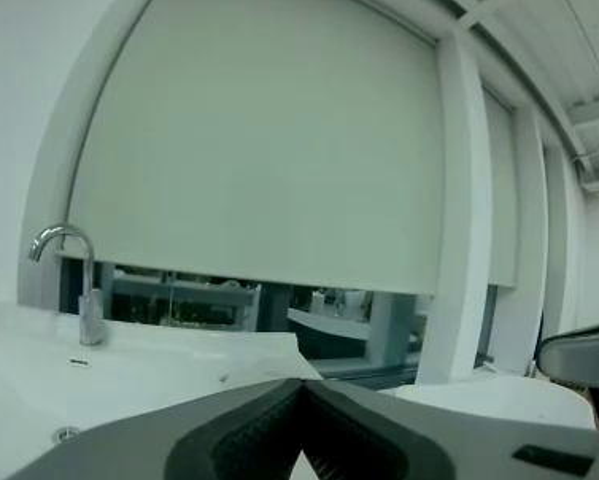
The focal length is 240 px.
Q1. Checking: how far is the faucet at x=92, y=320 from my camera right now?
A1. approx. 387 mm

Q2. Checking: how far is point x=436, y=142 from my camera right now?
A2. approx. 1126 mm

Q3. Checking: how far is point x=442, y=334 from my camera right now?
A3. approx. 992 mm

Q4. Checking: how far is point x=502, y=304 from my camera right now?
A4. approx. 1508 mm

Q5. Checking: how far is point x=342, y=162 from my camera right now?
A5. approx. 916 mm

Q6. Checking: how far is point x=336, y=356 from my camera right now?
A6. approx. 1491 mm

